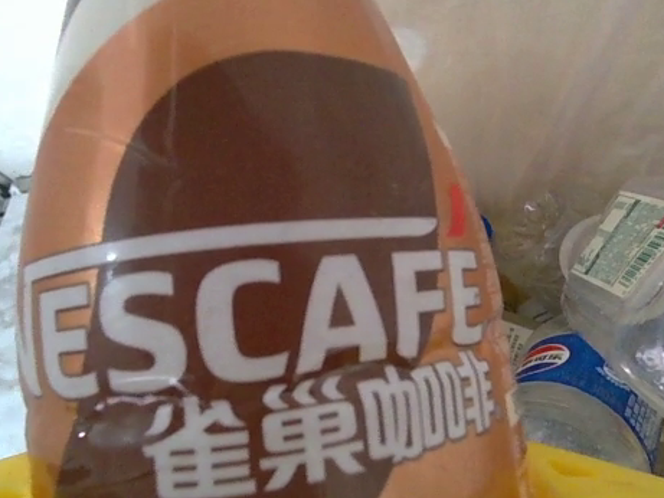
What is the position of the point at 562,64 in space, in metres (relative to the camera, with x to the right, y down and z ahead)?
(0.095, -0.077, 0.236)

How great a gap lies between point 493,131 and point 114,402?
251 mm

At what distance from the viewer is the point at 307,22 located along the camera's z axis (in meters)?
0.06

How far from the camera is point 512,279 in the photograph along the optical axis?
327 mm

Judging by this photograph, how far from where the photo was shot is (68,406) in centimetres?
5.5

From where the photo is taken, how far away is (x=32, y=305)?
0.06 meters

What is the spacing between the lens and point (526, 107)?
0.26 meters

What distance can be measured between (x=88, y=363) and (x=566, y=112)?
0.833 ft

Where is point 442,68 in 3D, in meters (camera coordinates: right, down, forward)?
(0.047, -0.077, 0.241)

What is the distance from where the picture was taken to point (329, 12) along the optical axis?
0.06m

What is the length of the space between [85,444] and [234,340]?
18 mm

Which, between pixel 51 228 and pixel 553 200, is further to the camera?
pixel 553 200

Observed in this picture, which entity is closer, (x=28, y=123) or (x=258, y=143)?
(x=258, y=143)

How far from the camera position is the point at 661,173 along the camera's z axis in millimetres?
269

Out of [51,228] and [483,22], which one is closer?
[51,228]

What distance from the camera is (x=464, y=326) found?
65 millimetres

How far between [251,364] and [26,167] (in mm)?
812
